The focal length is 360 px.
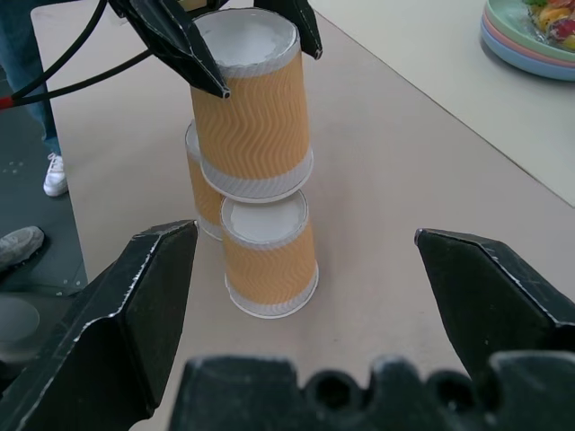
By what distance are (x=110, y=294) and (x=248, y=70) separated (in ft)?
0.377

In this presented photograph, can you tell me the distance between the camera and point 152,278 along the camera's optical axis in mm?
67

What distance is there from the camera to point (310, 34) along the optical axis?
174mm

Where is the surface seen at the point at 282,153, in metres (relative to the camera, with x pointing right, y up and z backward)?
(0.000, 0.030, -0.179)

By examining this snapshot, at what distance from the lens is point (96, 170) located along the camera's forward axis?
342 millimetres

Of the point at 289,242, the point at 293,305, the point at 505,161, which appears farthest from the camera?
the point at 505,161

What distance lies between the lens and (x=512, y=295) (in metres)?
0.064

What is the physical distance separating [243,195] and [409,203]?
0.184 m

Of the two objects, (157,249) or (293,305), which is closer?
(157,249)

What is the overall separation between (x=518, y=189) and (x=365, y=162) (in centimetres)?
14.3

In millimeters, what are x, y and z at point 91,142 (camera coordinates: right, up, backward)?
(-201, 75, -368)

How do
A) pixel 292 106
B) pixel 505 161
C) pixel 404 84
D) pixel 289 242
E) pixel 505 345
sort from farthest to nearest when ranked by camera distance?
pixel 404 84 > pixel 505 161 > pixel 289 242 > pixel 292 106 > pixel 505 345

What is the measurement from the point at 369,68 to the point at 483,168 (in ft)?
0.658

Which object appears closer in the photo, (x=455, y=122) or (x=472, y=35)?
(x=455, y=122)

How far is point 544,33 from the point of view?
42.7 centimetres

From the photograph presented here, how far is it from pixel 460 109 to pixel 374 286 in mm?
256

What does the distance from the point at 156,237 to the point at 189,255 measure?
0.062 feet

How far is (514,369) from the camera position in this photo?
5.1 centimetres

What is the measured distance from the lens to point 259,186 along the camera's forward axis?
189 mm

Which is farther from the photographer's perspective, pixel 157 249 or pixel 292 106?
pixel 292 106

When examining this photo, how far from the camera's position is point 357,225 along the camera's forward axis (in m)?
0.302

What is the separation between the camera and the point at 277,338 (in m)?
0.243

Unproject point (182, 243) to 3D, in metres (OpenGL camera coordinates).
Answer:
(-0.025, -0.007, -0.087)
